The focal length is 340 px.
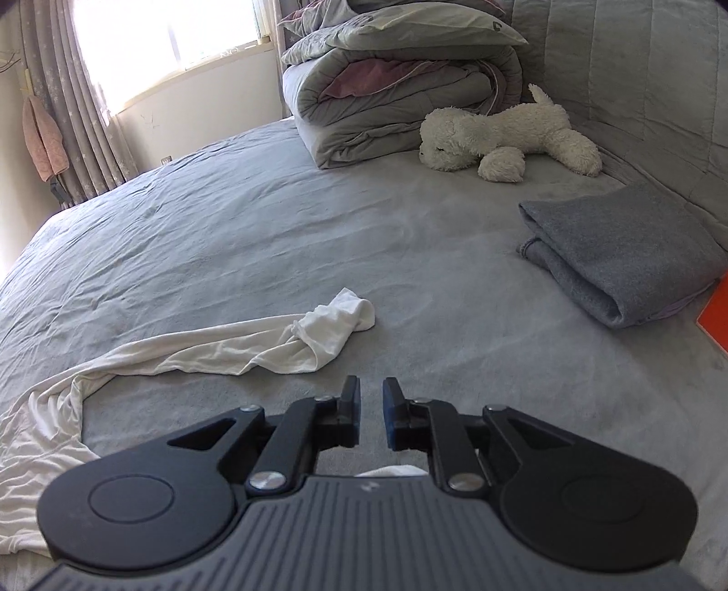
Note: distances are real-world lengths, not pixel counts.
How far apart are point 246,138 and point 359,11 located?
29.51 inches

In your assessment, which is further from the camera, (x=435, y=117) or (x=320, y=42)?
(x=320, y=42)

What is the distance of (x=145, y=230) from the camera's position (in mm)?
637

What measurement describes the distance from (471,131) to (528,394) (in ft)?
1.396

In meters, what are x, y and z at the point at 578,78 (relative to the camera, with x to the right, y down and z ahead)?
(0.428, -0.453, 0.474)

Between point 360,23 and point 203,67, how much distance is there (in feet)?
6.933

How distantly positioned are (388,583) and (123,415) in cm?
35.4

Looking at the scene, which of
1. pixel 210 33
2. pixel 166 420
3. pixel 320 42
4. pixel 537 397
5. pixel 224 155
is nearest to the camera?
pixel 537 397

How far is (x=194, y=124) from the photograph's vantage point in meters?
2.006

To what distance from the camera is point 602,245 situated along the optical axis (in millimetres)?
266

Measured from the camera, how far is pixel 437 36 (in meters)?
0.472

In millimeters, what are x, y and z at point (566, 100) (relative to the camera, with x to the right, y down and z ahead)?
(424, -427, 532)

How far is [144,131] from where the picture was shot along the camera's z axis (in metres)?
1.887

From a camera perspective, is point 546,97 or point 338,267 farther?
point 546,97

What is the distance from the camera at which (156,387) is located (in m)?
0.294

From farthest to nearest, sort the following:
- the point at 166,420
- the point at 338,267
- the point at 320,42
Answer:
the point at 320,42 > the point at 338,267 > the point at 166,420

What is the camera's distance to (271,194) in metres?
0.606

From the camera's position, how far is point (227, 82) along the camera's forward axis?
6.209ft

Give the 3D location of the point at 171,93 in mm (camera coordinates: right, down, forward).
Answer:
(-1417, -1507, 1803)

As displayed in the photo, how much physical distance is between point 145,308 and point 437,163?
0.517 meters

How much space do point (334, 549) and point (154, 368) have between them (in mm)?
351

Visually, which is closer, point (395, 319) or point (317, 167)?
point (395, 319)

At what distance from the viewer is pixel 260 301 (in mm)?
373
